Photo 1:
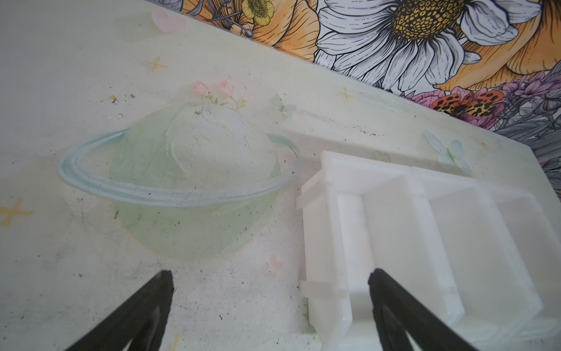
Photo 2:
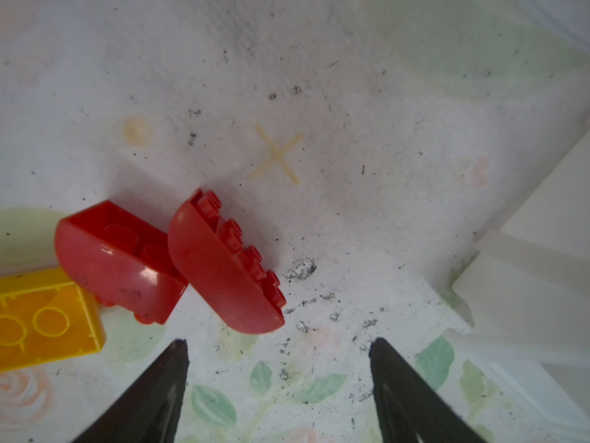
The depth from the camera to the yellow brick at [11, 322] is 9.4 cm.
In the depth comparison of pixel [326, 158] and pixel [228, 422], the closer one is pixel [326, 158].
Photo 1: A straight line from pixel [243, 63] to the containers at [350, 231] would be 29.9 cm long.
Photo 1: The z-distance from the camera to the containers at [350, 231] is 27.7 cm.
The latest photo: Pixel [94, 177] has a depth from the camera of 10.4 cm.
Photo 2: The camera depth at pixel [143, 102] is 10.1 cm.
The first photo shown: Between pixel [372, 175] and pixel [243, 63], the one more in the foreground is pixel [372, 175].
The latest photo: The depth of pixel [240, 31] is 10.3 cm.
